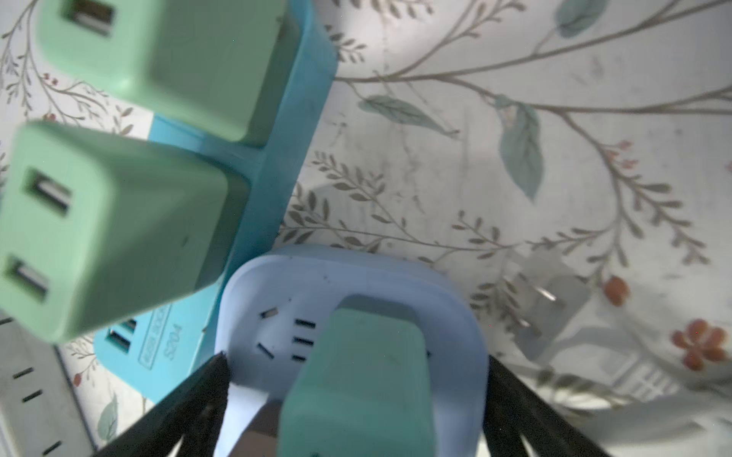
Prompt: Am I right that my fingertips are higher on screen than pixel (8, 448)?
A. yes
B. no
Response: A

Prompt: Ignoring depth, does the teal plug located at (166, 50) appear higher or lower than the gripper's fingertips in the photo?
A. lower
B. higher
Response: B

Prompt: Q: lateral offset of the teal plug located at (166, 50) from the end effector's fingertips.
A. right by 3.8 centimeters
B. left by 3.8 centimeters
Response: B

